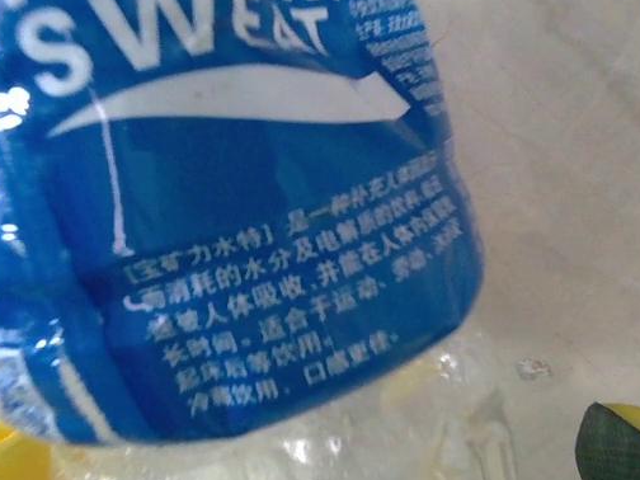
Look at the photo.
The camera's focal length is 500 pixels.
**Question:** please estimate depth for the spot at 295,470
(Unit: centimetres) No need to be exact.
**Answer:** 12

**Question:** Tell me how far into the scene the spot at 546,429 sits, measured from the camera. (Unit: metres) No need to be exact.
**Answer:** 0.11

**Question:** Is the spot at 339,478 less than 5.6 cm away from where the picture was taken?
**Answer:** no

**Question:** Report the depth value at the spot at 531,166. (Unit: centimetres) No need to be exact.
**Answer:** 10

